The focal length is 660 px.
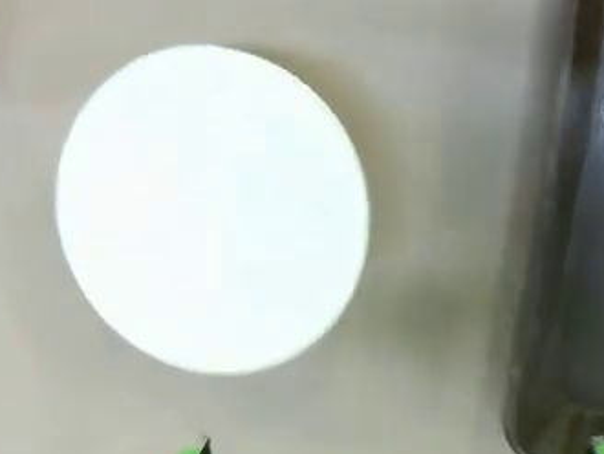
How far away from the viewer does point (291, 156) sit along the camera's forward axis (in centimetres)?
21.4

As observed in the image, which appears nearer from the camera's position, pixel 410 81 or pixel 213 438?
pixel 410 81

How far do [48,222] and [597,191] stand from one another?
0.783ft

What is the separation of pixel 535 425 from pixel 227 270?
136 millimetres

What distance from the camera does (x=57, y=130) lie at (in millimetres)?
285

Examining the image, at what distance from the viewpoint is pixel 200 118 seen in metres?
0.22

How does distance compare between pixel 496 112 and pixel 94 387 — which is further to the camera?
pixel 94 387

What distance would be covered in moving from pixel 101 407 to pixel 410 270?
0.17m

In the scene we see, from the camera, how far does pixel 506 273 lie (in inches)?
10.00

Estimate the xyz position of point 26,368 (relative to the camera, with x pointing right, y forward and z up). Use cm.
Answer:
(-14.4, 32.0, -7.0)

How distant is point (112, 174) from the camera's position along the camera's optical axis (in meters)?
0.23

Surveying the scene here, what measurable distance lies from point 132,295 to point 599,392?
192 mm

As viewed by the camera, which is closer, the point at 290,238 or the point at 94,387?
the point at 290,238

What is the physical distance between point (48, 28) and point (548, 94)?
0.699 ft

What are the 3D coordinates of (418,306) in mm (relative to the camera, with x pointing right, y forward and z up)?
(47, 265, -32)

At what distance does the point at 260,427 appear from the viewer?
295 mm

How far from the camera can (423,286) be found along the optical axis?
0.863 feet

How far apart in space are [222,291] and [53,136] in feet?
0.39

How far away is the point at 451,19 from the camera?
23.7cm

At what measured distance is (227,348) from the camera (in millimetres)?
233

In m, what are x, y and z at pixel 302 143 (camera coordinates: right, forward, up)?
(0.000, 0.212, 0.027)
